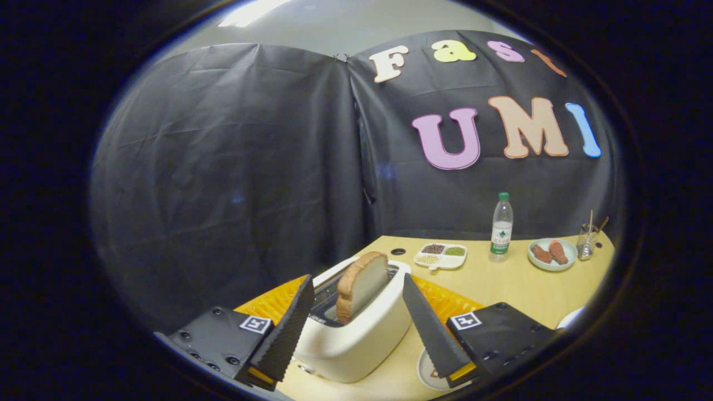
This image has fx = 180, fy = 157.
Are the camera and the point at [270, 136] more than 50 cm apart?
[1] No
[2] Yes

[2]

Are the camera and the point at [468, 112] more than 100 cm apart?
[1] Yes
[2] No

[2]

Are the camera and the point at [456, 263] more than 30 cm apart?
[1] Yes
[2] No

[1]

Are the camera and the point at [346, 257] more than 48 cm apart?
[1] Yes
[2] No

[1]

